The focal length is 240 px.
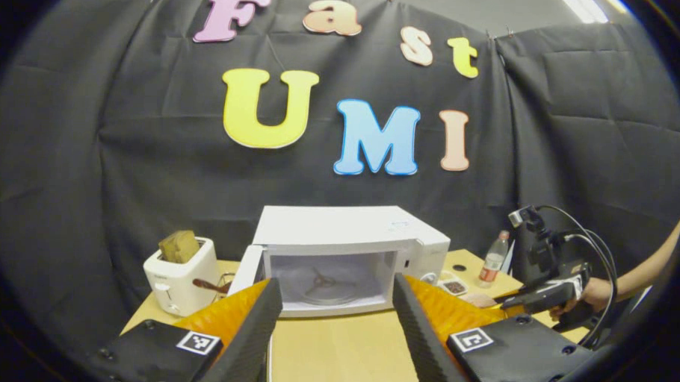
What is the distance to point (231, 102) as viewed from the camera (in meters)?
0.70

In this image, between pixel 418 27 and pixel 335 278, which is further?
pixel 418 27

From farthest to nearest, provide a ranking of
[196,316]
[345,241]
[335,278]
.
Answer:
1. [335,278]
2. [345,241]
3. [196,316]

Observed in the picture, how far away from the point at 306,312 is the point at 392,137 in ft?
2.47

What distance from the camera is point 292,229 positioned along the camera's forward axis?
1.663 ft

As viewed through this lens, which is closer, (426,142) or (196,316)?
(196,316)

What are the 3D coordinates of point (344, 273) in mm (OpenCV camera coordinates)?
(13, 280, 674)

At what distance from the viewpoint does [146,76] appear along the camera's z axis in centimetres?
56.3

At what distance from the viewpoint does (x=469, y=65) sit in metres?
1.00

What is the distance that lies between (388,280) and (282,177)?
0.51 meters

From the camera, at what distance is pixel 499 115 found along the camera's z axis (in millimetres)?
1009

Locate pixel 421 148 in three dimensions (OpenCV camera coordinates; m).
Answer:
(0.343, -0.202, 0.950)

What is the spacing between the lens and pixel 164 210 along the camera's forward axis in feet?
2.21

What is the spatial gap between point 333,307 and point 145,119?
907mm

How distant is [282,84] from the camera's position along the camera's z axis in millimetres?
765

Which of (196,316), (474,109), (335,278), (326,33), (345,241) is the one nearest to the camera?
(196,316)

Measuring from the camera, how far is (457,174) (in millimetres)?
1019

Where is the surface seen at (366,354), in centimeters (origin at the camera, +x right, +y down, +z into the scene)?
(6.0, 41.2, 40.8)

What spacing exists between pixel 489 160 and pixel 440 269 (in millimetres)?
814

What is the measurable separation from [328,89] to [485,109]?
852mm

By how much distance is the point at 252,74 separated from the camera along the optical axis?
71.3cm

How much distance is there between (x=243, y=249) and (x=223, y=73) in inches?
28.77

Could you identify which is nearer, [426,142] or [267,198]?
[267,198]
